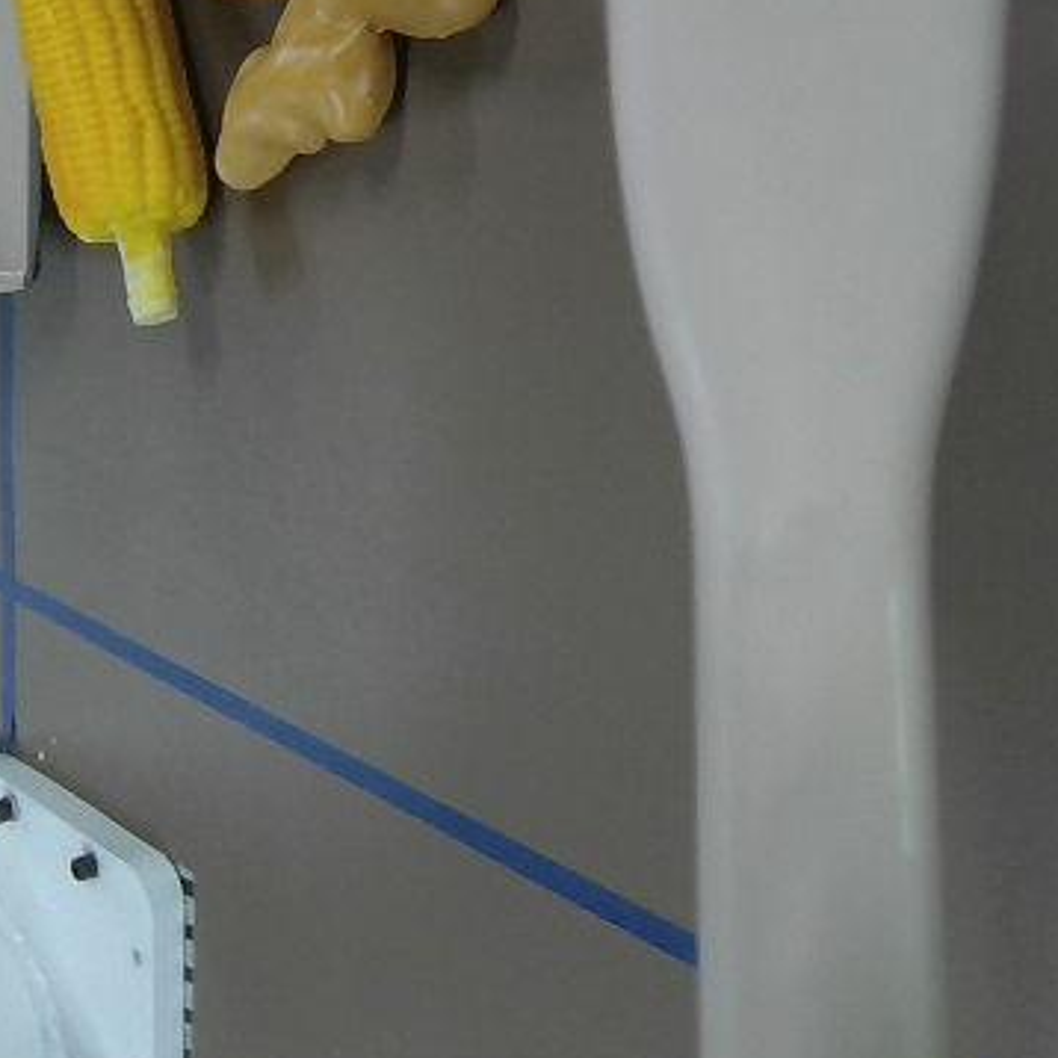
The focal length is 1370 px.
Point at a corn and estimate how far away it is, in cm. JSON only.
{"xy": [125, 161], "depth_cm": 44.1}
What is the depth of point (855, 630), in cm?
13.4
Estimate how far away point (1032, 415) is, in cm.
31.7
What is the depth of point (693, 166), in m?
0.136
